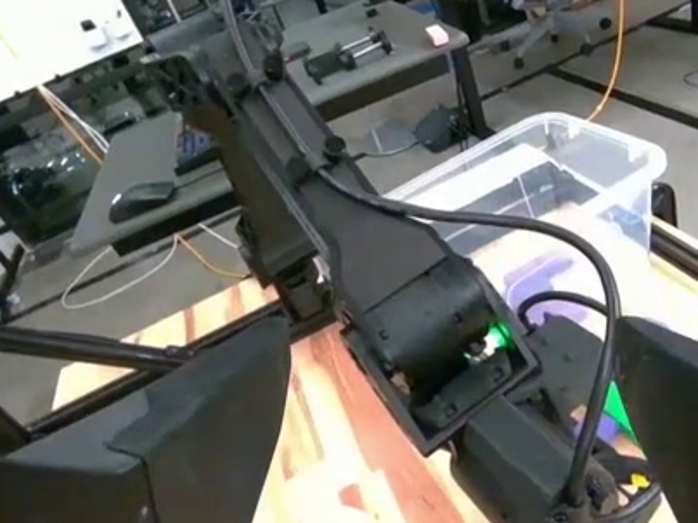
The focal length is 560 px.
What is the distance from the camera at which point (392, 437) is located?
53.3cm

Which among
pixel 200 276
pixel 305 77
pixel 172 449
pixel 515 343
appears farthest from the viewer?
pixel 200 276

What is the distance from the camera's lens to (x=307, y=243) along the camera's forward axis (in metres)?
0.628

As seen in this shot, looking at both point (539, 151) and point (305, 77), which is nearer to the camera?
point (539, 151)

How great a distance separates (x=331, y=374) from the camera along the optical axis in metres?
0.630

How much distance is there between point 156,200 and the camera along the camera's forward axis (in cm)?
99.9

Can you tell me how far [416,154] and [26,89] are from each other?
75.22 inches

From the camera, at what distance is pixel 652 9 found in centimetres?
324.4

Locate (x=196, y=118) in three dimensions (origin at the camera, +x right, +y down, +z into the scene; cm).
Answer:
(-10.6, -10.1, 40.5)

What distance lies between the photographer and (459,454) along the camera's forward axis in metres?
0.282

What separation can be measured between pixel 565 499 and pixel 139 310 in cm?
259.4

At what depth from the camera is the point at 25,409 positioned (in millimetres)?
2307

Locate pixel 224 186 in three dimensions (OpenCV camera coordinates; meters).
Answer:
(-0.217, -0.134, 1.018)

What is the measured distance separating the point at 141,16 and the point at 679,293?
2.972 m

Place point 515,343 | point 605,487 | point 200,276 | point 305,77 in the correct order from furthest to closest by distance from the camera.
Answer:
point 200,276, point 305,77, point 515,343, point 605,487

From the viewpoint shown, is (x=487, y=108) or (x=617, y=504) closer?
(x=617, y=504)

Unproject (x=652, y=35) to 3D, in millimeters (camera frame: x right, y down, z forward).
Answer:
(1744, -1302, 3028)

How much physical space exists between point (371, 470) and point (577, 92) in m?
2.780

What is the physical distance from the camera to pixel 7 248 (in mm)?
3398

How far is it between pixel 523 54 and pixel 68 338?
3.279 m

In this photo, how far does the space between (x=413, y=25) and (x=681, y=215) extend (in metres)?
1.293

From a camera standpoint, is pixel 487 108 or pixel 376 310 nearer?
pixel 376 310

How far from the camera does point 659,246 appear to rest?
582mm
